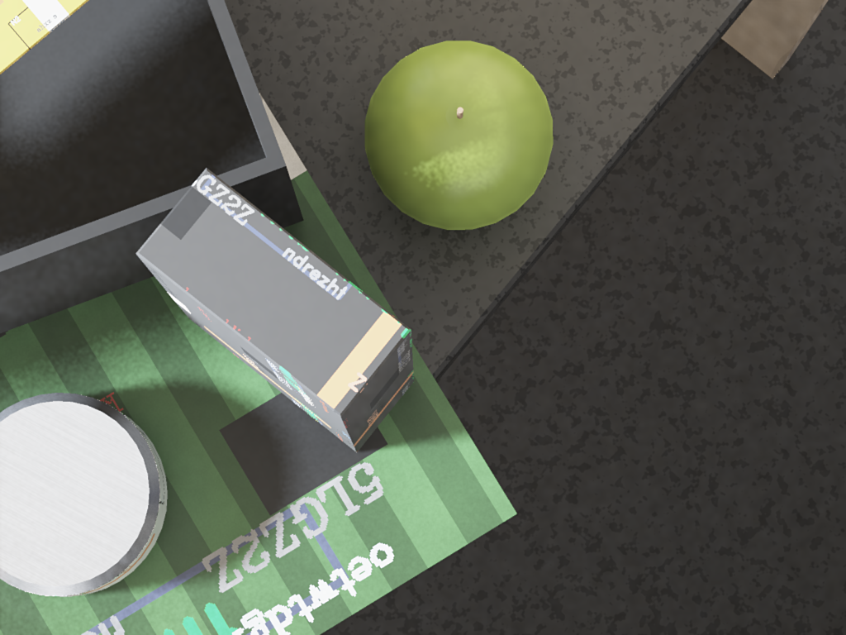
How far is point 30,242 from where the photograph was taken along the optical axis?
37.58 inches

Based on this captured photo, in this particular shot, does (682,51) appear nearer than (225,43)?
No

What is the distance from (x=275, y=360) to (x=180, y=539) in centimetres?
19.6

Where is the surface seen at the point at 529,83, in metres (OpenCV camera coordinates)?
(0.045, -0.097, 0.909)

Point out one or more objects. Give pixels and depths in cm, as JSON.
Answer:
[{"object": "can", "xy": [75, 495], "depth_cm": 90.8}]

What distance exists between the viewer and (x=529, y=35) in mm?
970

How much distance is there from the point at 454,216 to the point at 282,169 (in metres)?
0.094

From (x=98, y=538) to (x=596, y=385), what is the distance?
2.562 ft

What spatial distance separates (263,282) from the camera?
2.538ft

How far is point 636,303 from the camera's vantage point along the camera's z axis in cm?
164.7

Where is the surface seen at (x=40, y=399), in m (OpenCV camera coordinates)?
(-0.160, 0.035, 0.915)

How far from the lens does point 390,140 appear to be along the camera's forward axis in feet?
2.951

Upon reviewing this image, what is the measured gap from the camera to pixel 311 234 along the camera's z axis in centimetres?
95.8

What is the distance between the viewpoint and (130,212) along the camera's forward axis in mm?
838

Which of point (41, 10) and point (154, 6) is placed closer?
point (41, 10)

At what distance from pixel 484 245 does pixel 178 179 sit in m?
0.138

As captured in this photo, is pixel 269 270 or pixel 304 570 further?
pixel 304 570

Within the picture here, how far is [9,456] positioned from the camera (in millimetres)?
910
